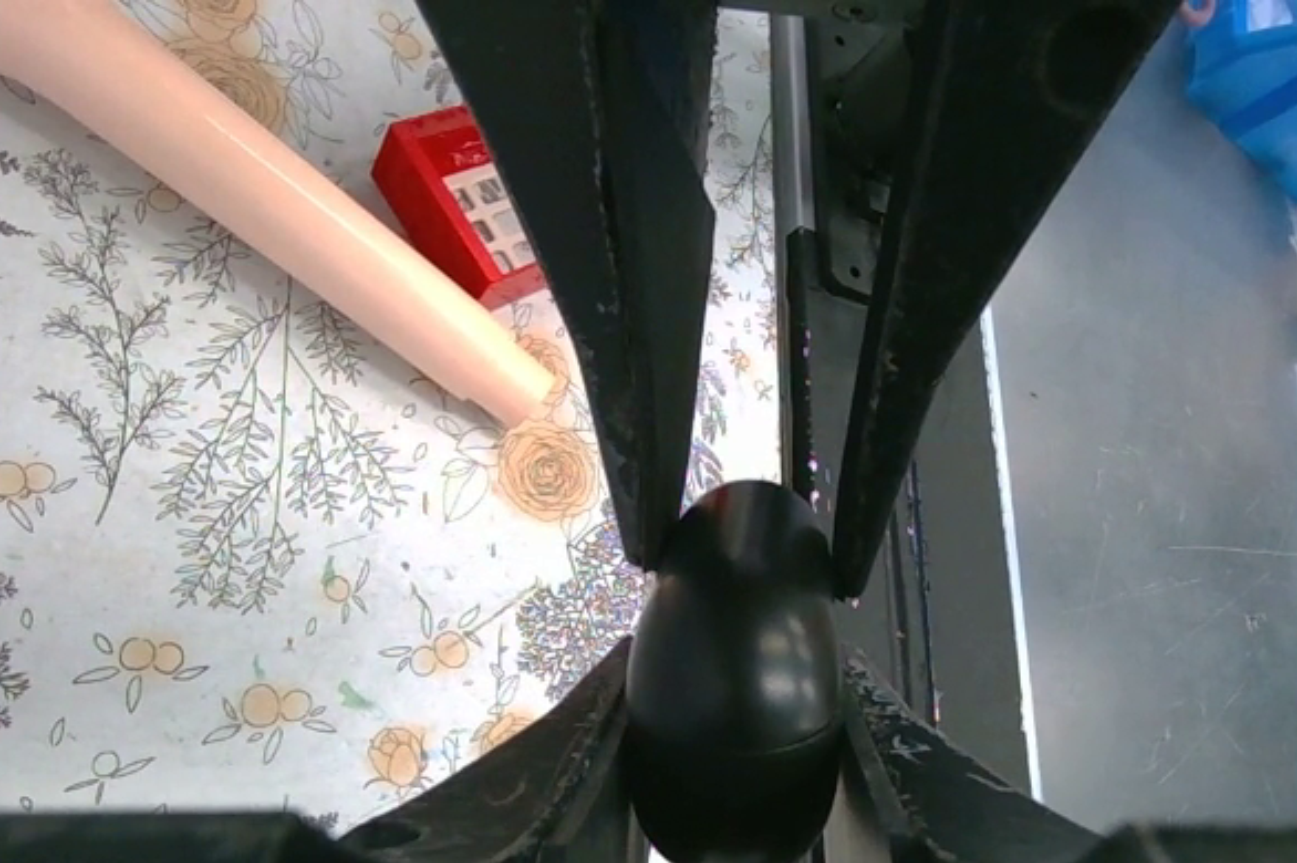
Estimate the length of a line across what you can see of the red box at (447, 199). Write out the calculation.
Physical span ≈ 7.2 cm
Endpoints: (410, 120), (498, 306)
Span in the image = √((498 - 410)² + (306 - 120)²) = 206 px
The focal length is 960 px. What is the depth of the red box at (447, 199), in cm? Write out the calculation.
Depth = focal length × physical span / span in the image = 960 × 7.2 / 206 = 33.6 cm
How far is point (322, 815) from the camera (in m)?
0.292
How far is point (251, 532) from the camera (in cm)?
30.1
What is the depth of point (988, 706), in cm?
45.2
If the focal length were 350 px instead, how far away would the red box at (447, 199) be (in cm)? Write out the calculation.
Depth = focal length × physical span / span in the image = 350 × 7.2 / 206 = 12.2 cm
